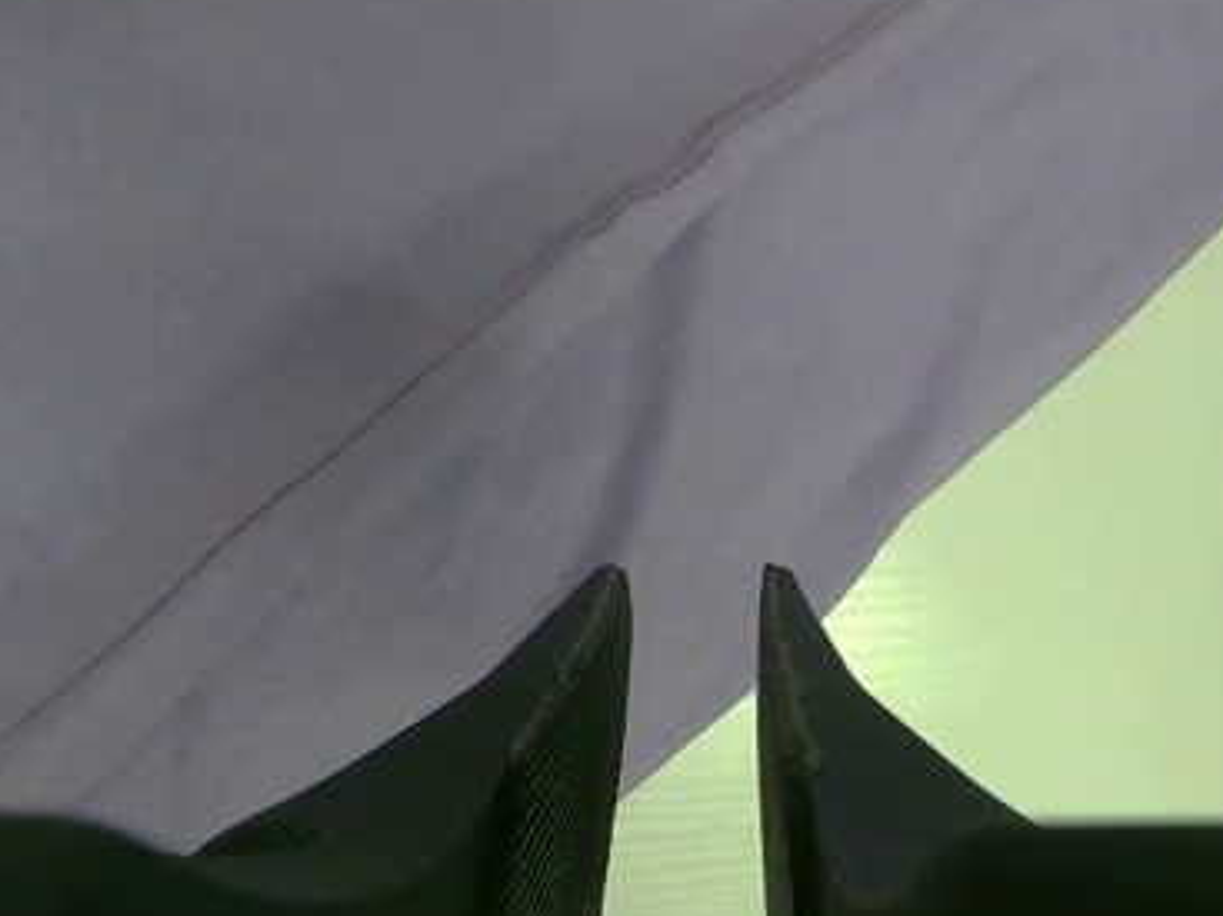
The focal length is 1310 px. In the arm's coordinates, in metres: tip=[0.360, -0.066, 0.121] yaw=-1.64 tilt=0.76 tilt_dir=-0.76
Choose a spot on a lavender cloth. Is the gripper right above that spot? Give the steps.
Lavender cloth: at (394, 131)
Spot straight below the gripper: (400, 369)
Offset right in the picture: about 0.001 m
Offset up in the picture: about 0.042 m
Picture right, in the arm's axes = (cos(yaw), sin(yaw)) = (cos(-1.64), sin(-1.64)) = (-0.069, -0.998)
Picture up, in the arm's axes = (-sin(yaw), cos(yaw)) = (0.998, -0.069)
Move = offset right * picture right + offset up * picture up = 0.001 * (-0.069, -0.998) + 0.042 * (0.998, -0.069) = (0.042, -0.004) m
Goal = tip + move = (0.360, -0.066) + (0.042, -0.004) = (0.402, -0.070) m
Distance to move = sqrt(0.042^2 + (-0.004)^2) = 0.042 m
Lined up (within 0.02 m)? 0.042 >= 0.02, so no
